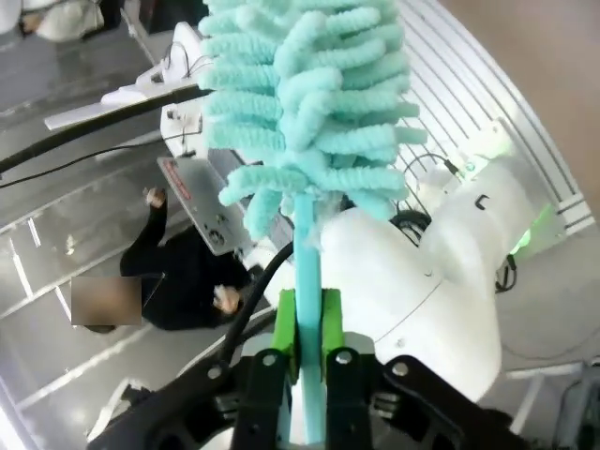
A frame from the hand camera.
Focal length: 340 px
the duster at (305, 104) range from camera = 0.10 m.
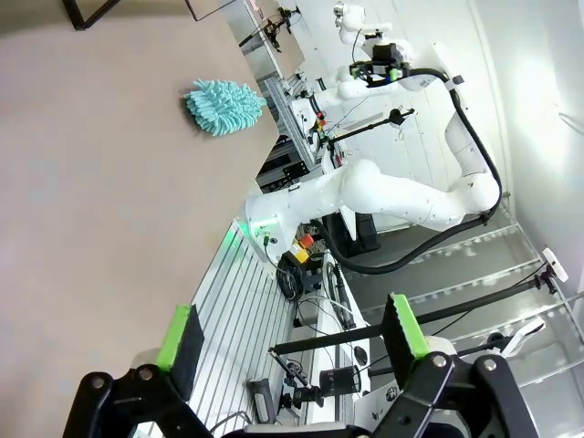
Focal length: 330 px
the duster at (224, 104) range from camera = 0.61 m.
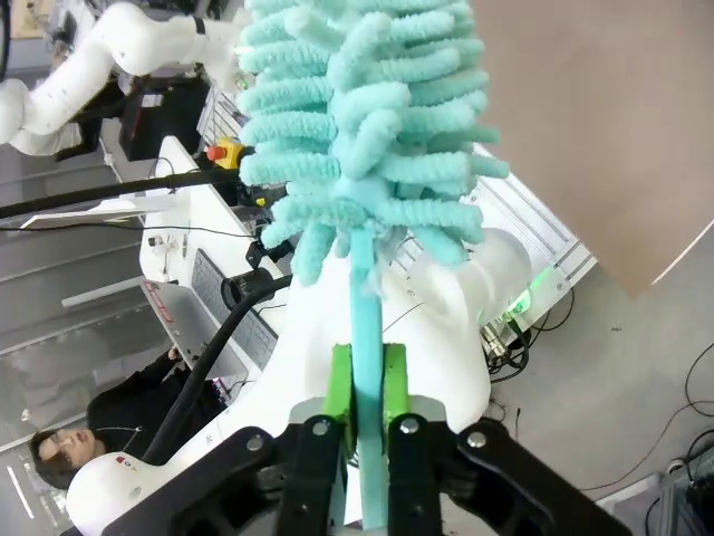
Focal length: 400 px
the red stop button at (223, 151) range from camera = 0.99 m.
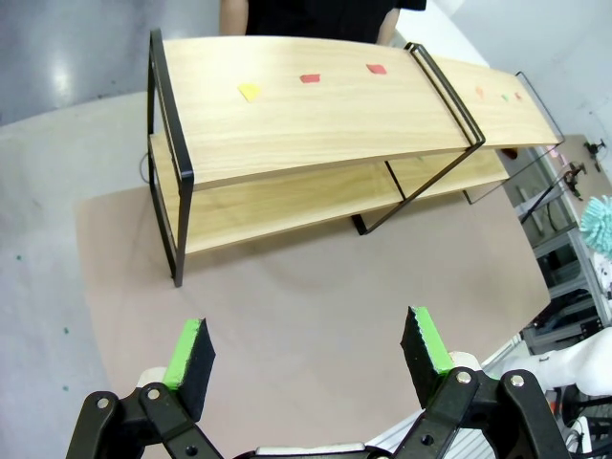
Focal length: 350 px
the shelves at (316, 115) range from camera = 0.37 m.
